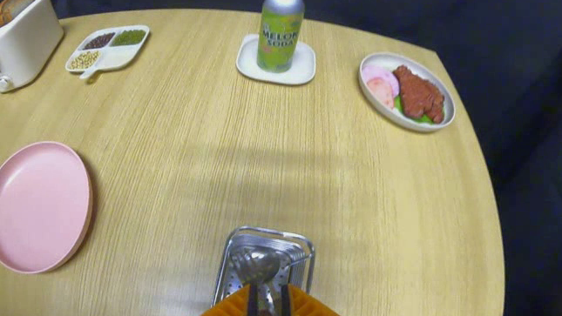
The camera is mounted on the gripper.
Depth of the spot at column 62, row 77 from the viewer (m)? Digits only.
0.427

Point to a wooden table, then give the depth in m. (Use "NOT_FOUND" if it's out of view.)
column 196, row 137, 0.380 m

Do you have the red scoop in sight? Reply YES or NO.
NO.

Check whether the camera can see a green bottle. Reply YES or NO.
YES.

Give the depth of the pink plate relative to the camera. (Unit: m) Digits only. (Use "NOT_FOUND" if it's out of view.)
0.278

